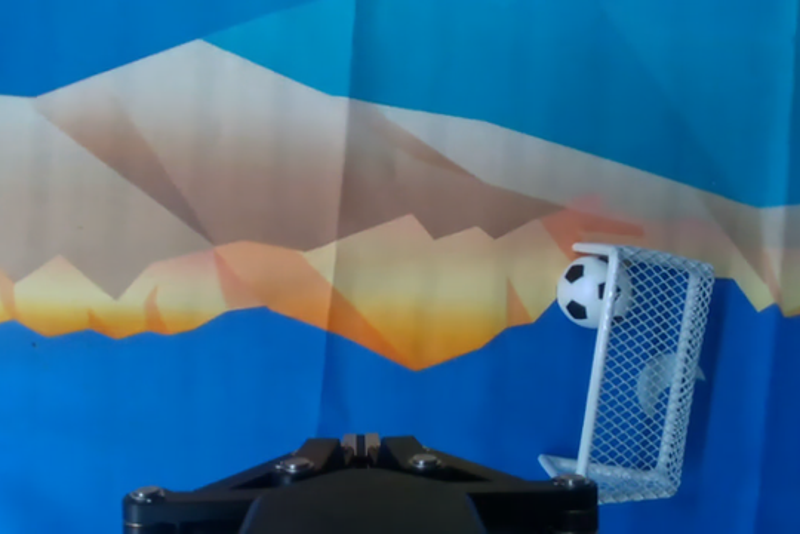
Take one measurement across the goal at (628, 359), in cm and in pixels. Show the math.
Real span ≈ 12.1 cm
Edges: (605, 502), (646, 249)
Span in pixels = sqrt((646 - 605)^2 + (502 - 249)^2) = 256 px
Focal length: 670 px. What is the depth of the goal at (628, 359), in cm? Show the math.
Depth = focal length * real span / span in pixels = 670 * 12.1 / 256 = 31.7 cm
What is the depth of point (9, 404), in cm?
33.7
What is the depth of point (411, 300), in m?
0.338
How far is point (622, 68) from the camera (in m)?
0.335
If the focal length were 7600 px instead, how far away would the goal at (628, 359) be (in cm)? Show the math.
Depth = focal length * real span / span in pixels = 7600 * 12.1 / 256 = 359.2 cm
